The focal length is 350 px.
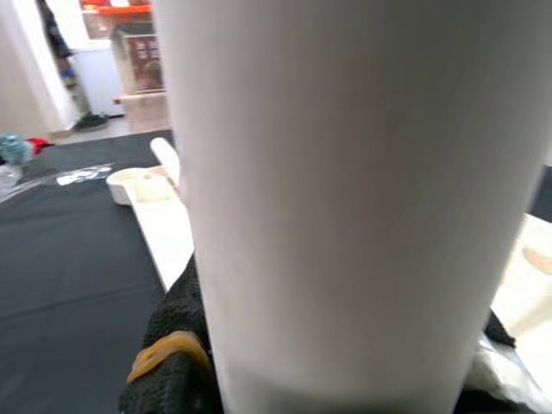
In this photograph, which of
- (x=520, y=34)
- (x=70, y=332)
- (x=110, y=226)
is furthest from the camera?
(x=110, y=226)

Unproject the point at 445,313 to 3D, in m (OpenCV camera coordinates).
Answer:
(0.030, 0.020, 0.062)

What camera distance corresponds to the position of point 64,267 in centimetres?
35.4

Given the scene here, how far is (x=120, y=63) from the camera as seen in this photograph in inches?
43.24

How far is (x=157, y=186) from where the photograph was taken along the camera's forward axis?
43.2 cm

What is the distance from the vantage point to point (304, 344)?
6.0 centimetres

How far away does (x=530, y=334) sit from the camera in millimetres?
229

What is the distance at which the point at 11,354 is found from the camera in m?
0.267

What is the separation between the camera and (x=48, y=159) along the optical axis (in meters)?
0.638

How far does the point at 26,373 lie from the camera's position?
251 mm

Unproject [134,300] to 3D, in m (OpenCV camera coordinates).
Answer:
(-0.130, 0.088, 0.308)

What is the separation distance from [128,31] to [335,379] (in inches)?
47.70

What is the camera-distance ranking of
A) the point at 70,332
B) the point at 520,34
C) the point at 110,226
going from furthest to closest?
the point at 110,226 → the point at 70,332 → the point at 520,34

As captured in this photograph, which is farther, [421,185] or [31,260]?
[31,260]

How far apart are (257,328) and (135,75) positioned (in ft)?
3.964

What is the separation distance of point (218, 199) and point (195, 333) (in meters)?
0.028

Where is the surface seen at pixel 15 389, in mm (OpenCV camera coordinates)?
(-186, 131, 241)

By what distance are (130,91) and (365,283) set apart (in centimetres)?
122.9

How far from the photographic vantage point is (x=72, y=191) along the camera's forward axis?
0.505m

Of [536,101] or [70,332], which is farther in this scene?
[70,332]

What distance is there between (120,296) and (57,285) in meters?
0.072

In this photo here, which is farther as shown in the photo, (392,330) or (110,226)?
(110,226)

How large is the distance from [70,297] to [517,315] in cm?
36.9
